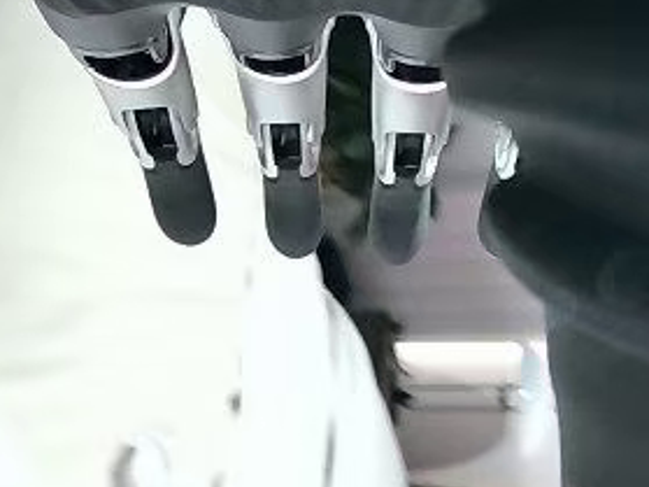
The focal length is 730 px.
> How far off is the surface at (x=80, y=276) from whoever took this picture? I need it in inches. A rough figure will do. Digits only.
21
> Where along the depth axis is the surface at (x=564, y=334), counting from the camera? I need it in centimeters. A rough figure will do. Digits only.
6
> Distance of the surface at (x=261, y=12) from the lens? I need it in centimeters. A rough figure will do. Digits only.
9
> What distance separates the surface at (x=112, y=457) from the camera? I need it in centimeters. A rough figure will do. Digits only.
54
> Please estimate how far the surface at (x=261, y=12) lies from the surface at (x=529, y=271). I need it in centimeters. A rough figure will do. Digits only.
5
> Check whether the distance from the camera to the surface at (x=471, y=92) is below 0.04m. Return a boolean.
false
